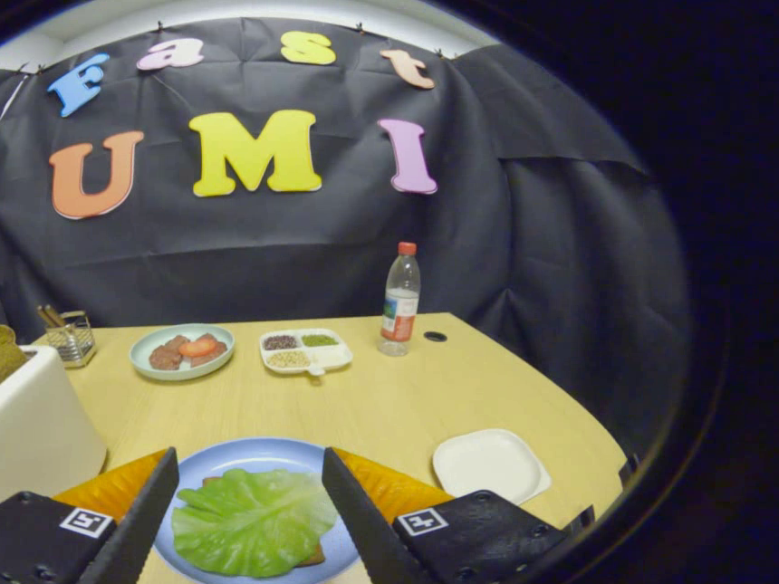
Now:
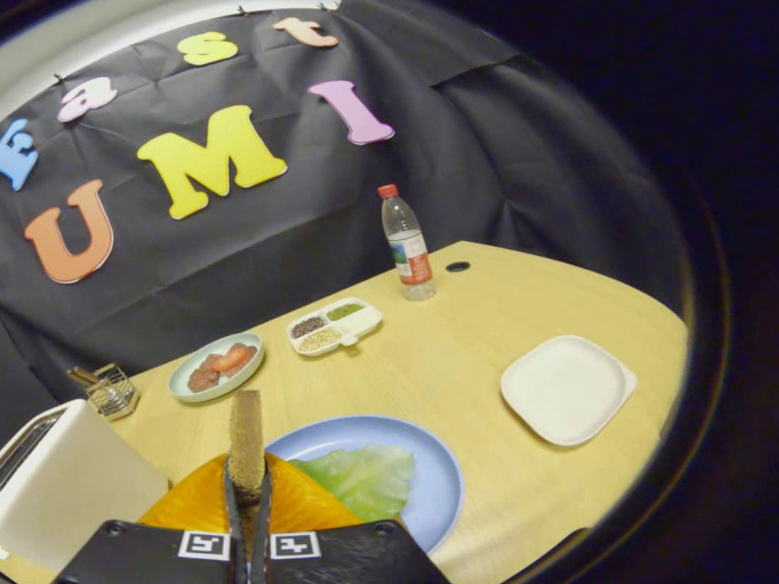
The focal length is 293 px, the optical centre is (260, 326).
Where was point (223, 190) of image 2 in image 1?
[252, 185]
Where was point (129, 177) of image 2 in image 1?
[171, 141]
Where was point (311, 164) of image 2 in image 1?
[344, 191]
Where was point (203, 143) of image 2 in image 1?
[255, 134]
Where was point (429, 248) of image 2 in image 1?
[418, 311]
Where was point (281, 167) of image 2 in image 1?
[315, 183]
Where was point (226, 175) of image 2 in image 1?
[262, 172]
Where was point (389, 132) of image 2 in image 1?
[432, 188]
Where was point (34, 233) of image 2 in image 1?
[59, 161]
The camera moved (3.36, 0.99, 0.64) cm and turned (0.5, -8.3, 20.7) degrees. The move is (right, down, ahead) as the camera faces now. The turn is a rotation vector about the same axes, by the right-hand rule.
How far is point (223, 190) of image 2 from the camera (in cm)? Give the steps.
In image 1: (252, 185)
Lens distortion: too large to triangulate
Depth by eye ≈ 71.8 cm
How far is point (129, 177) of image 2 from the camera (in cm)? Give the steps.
In image 1: (171, 141)
Lens distortion: too large to triangulate
Depth by eye ≈ 67.8 cm
